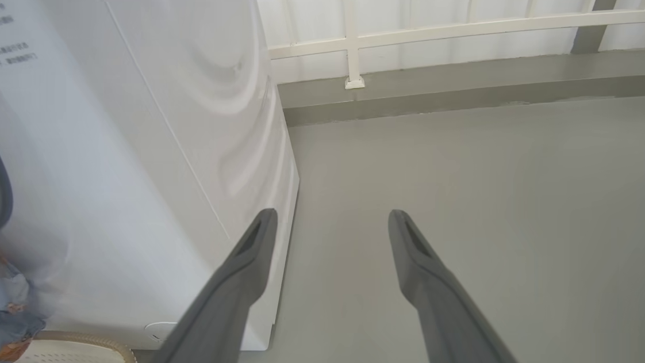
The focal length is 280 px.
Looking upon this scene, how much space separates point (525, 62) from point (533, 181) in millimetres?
632

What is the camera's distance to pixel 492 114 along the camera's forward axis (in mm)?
934

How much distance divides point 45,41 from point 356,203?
0.610 metres

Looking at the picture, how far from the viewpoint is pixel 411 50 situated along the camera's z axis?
108.9 centimetres

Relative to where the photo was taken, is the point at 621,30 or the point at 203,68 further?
the point at 621,30

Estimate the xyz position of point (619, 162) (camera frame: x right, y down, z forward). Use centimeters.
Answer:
(72.2, -4.8, 65.1)

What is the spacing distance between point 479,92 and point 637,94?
498 millimetres

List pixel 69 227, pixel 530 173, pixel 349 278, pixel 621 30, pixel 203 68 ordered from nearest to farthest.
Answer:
pixel 69 227, pixel 203 68, pixel 349 278, pixel 530 173, pixel 621 30

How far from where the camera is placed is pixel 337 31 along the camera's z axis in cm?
101.8

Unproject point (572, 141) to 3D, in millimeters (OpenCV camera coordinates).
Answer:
(681, -109, 747)

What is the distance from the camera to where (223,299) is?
0.066 m

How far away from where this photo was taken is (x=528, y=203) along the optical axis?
60.1cm

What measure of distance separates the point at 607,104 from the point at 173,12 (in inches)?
47.28

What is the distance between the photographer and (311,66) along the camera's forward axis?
3.771 ft

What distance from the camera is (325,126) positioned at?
1.078 m

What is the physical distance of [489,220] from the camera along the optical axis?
0.584 m

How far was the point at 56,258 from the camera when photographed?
0.990 feet

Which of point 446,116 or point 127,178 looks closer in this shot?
point 127,178

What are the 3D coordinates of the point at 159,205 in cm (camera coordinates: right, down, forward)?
(-13.3, 2.0, 23.0)

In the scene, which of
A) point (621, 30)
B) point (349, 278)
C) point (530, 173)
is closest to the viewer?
point (349, 278)

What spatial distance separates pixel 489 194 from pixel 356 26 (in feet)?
2.299

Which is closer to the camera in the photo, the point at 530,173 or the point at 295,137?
the point at 530,173

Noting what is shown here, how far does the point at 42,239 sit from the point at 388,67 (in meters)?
1.134
